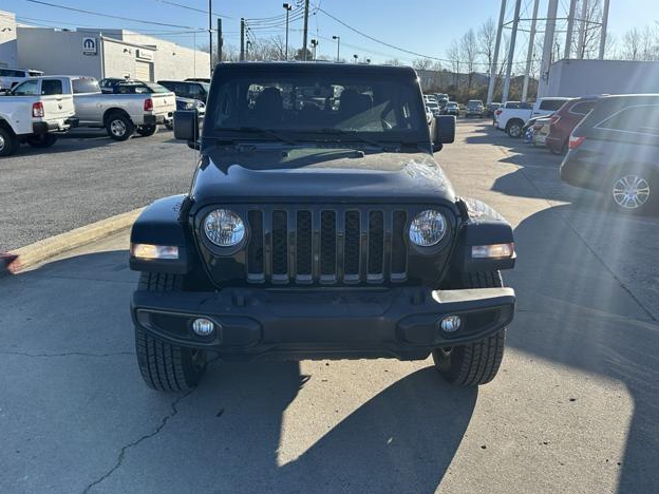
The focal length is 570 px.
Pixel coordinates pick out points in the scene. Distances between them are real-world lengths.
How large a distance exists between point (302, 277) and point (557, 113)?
15681 mm

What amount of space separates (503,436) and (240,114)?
2.67 m

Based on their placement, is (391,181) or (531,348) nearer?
(391,181)

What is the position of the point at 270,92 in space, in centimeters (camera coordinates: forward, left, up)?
(400, 41, 109)

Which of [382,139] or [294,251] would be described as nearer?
[294,251]

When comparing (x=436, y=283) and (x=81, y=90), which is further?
(x=81, y=90)

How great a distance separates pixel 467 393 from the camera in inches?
137

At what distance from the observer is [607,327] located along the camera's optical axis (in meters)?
4.52

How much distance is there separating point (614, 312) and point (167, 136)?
17.4m

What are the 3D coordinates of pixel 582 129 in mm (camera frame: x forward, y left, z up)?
(8857, -3958, 1843)

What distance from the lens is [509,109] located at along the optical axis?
91.1 feet

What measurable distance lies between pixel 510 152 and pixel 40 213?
15.7m

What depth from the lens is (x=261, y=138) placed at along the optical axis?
3.88 metres

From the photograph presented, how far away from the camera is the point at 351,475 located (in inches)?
107

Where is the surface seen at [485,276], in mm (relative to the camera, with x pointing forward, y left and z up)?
(3076, -845, -157)

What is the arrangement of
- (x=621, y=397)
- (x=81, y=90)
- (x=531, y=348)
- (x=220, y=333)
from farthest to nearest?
(x=81, y=90) > (x=531, y=348) > (x=621, y=397) > (x=220, y=333)

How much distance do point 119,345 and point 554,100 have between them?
23457 millimetres

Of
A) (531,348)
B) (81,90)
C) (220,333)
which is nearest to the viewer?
(220,333)

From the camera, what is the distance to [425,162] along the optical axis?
357 centimetres

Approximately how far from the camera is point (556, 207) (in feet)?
30.9

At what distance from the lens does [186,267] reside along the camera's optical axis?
2809mm

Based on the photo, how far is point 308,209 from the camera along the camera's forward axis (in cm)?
277

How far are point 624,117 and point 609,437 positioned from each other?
6895 millimetres
